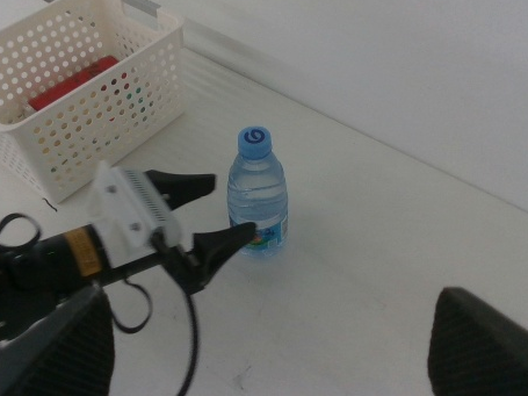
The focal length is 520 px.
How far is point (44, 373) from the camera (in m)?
0.084
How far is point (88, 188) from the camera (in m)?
0.668
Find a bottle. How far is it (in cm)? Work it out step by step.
Position in the image: (258, 188)
Endpoints: (228, 191), (286, 191)
Apparent span = 286 − 228 = 58 px
Actual span ≈ 5.7 cm
Depth = focal length × actual span / apparent span = 520 × 5.7 / 58 = 51.1 cm
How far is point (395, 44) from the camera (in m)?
0.606
